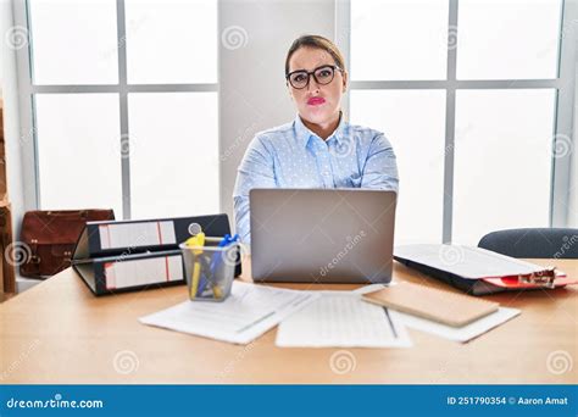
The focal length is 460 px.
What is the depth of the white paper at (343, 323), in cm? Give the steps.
Edge pixels: (277, 328), (406, 328)
Physical size: about 22.3 cm
Apparent size = 406 - 277 = 129 px
Depth = focal length * physical size / apparent size = 460 * 22.3 / 129 = 79.5 cm
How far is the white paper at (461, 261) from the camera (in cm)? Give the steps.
Edge pixels: (396, 246), (545, 269)
Physical size: about 38.5 cm
Apparent size = sqrt((545 - 396)^2 + (269 - 246)^2) = 151 px
Depth = focal length * physical size / apparent size = 460 * 38.5 / 151 = 117.3 cm
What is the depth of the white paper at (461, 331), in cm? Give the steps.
Edge pixels: (399, 319), (520, 313)
Physical size: about 21.1 cm
Apparent size = sqrt((520 - 399)^2 + (319 - 313)^2) = 121 px
Depth = focal length * physical size / apparent size = 460 * 21.1 / 121 = 80.2 cm
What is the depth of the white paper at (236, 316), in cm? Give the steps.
Edge pixels: (139, 320), (313, 294)
Physical size: about 32.7 cm
Apparent size = sqrt((313 - 139)^2 + (320 - 294)^2) = 176 px
Depth = focal length * physical size / apparent size = 460 * 32.7 / 176 = 85.5 cm
